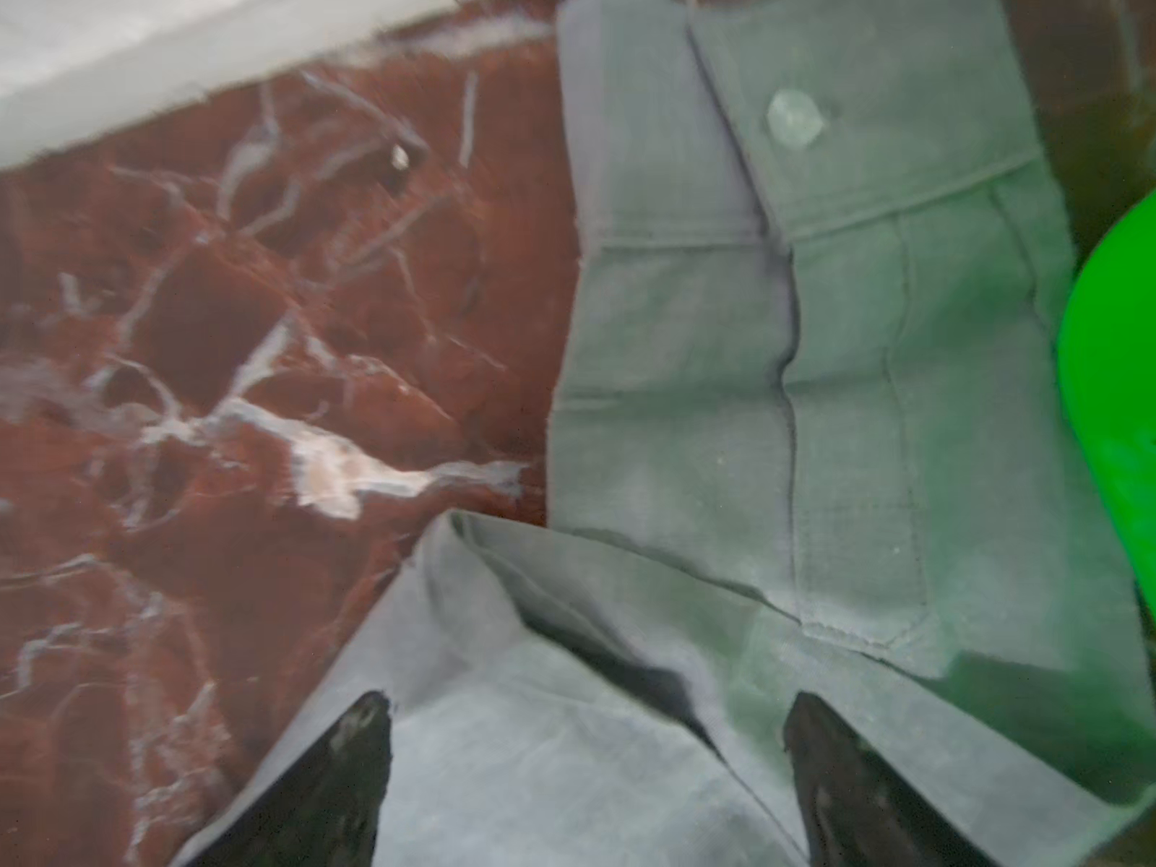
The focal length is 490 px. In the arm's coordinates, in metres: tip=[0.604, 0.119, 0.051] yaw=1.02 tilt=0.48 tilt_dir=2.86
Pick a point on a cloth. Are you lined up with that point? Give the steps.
Cloth: pixel (829, 525)
Going straight down, the gripper lands at: (590, 662)
Error right in the image: about 0.055 m
Error up in the image: about 0.030 m
Image right, in the arm's axes = (cos(yaw), sin(yaw)) = (cos(1.02), sin(1.02)) = (0.523, 0.852)
Image up, in the arm's axes = (-sin(yaw), cos(yaw)) = (-0.852, 0.523)
Move = error right * image right + error up * image up = 0.055 * (0.523, 0.852) + 0.030 * (-0.852, 0.523) = (0.003, 0.063) m
New position = tip + move = (0.604, 0.119) + (0.003, 0.063) = (0.607, 0.182) m
Length of the move = sqrt(0.003^2 + 0.063^2) = 0.063 m
Lined up (within 0.02 m)? 0.063 >= 0.02, so no
